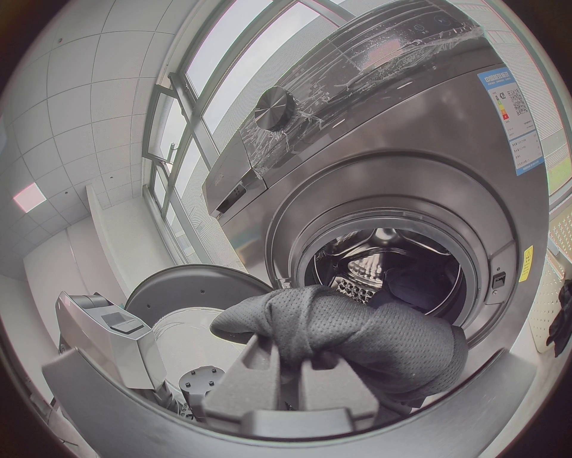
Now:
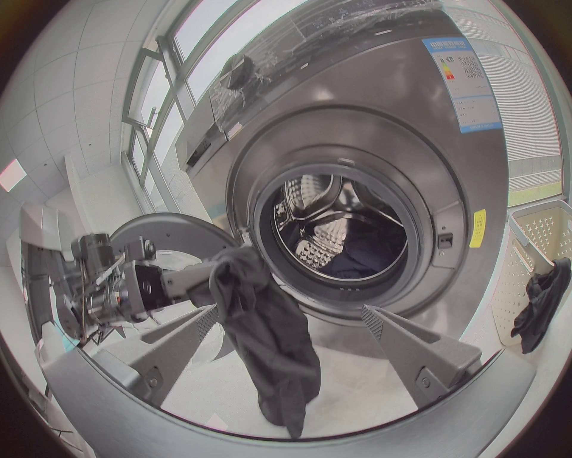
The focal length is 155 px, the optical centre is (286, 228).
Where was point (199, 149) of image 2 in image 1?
[232, 195]
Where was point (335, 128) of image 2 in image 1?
[398, 177]
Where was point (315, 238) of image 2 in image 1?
[349, 274]
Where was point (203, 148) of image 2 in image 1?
[236, 194]
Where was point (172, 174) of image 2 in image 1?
[192, 206]
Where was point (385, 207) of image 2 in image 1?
[423, 237]
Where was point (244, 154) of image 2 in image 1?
[287, 204]
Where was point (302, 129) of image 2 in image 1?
[359, 178]
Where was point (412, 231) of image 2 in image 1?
[470, 276]
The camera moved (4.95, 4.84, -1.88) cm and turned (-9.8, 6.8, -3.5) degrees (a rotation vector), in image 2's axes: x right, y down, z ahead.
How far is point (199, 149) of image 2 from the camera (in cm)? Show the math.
Match in image 1: (232, 195)
Lens distortion: too large to triangulate
Depth by eye ≈ 27.7 cm
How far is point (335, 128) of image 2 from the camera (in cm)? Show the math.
Match in image 1: (398, 177)
Lens distortion: too large to triangulate
Depth by eye ≈ 16.2 cm
